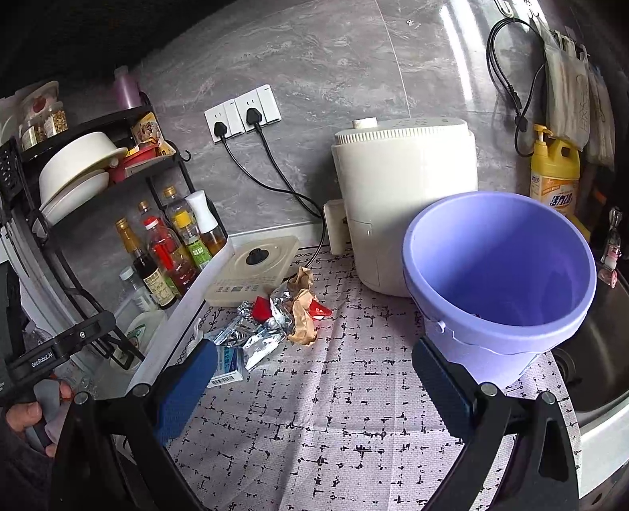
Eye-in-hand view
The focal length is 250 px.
Depth to the surface at 438,198, please. Report lengths in centimeters.
Answer: 25.9
Who is nearer to the camera, the surface at 421,342 or the surface at 385,94?
Answer: surface at 421,342
What's the depth of the surface at 510,328 in this frame, in centimeters?
Answer: 11.2
